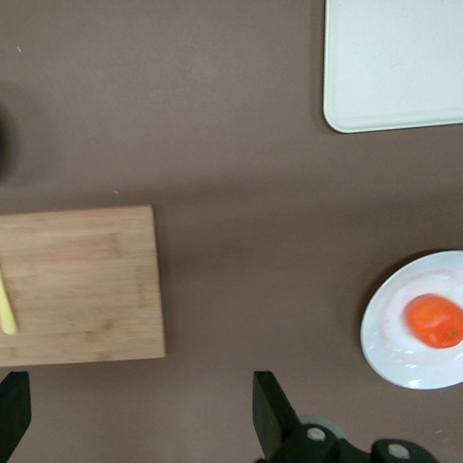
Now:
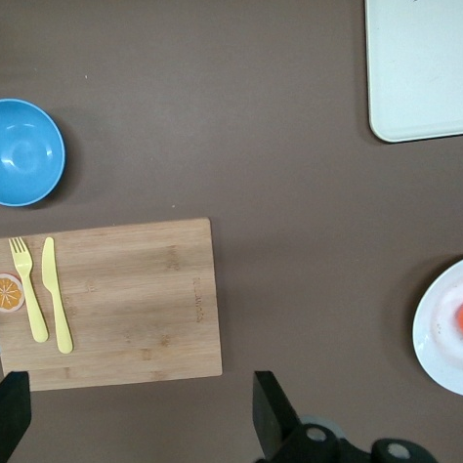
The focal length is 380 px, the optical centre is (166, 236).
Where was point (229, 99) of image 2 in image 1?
[174, 79]
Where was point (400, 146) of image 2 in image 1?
[353, 136]
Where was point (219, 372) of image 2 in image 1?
[161, 355]
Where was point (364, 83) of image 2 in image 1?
[321, 66]
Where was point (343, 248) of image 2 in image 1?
[288, 239]
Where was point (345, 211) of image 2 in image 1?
[292, 202]
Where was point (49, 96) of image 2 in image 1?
out of view
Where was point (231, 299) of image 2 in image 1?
[175, 286]
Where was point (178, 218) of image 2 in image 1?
[120, 204]
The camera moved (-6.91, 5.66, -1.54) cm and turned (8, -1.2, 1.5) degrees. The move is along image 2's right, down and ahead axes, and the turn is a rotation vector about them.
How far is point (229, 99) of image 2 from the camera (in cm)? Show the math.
Same point in image 1: (174, 79)
Lens distortion: small
Without the rotation = (174, 79) rotated by (-8, 1.2, -1.5) degrees = (178, 138)
Shift in x = 178 - 229 = -51 px
Pixels from centre = 178 - 166 = 12 px
Depth = (focal length * move right - pixels from centre * move ahead) / shift = (380 * (-6.91) - 12 * (-1.54)) / (-51) = (-2625.8 - (-18.48)) / (-51) = -2607.32 / (-51) = 51.1 cm
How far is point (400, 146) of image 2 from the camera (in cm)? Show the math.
Same point in image 1: (353, 136)
Lens distortion: small
Without the rotation = (353, 136) rotated by (-8, 1.2, -1.5) degrees = (356, 186)
Shift in x = 356 - 400 = -44 px
Pixels from centre = 356 - 166 = 190 px
Depth = (focal length * move right - pixels from centre * move ahead) / shift = (380 * (-6.91) - 190 * (-1.54)) / (-44) = (-2625.8 - (-292.6)) / (-44) = -2333.2 / (-44) = 53.0 cm
